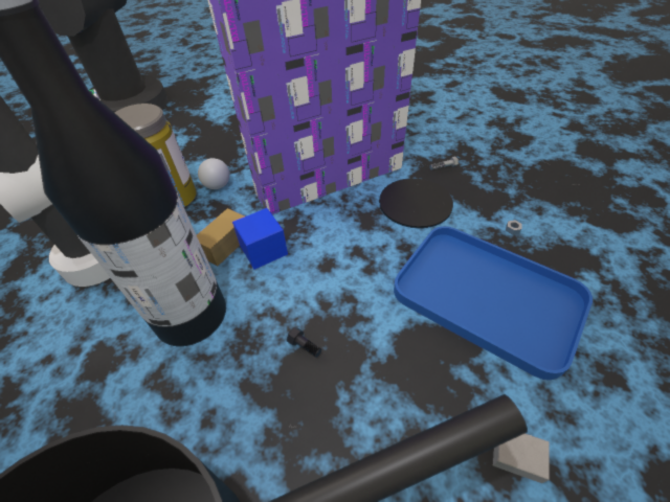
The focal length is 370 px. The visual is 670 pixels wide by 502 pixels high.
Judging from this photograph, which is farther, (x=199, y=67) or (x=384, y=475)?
(x=199, y=67)

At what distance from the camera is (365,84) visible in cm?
43.2

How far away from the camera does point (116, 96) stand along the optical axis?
655 millimetres

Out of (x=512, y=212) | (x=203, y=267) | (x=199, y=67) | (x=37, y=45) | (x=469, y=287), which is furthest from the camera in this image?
(x=199, y=67)

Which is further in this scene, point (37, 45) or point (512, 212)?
point (512, 212)

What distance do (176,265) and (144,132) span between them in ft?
0.679

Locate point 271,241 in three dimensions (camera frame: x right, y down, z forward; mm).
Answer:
(-71, -11, 419)

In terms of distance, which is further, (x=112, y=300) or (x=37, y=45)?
(x=112, y=300)

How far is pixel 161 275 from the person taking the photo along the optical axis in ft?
0.974

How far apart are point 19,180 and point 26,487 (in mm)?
249

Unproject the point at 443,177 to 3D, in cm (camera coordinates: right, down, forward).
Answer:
(15.6, -10.6, 53.8)

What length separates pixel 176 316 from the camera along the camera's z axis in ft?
1.101

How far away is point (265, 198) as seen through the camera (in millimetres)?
474

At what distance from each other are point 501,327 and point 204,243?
1.079ft

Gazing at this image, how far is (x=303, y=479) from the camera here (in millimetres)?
293

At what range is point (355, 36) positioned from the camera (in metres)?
0.388

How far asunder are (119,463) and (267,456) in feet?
0.352

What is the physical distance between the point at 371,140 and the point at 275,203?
0.150m

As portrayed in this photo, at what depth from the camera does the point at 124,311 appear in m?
0.404

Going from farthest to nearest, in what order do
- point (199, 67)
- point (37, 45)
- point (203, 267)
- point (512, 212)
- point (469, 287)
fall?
point (199, 67)
point (512, 212)
point (469, 287)
point (203, 267)
point (37, 45)

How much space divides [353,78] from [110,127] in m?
0.273

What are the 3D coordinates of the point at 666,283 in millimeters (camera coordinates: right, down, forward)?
(357, 35, 402)

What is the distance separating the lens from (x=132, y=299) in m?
0.317
